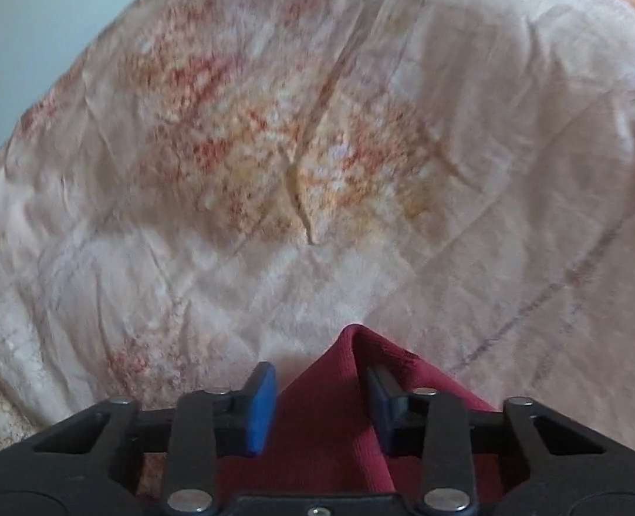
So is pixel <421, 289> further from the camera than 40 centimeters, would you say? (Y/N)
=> N
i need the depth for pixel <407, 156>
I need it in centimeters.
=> about 21 centimeters
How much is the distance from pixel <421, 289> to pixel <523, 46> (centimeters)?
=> about 14 centimeters
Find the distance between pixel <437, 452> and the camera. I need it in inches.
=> about 3 inches
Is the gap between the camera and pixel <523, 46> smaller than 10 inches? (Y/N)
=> Y
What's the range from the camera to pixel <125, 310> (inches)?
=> about 9 inches
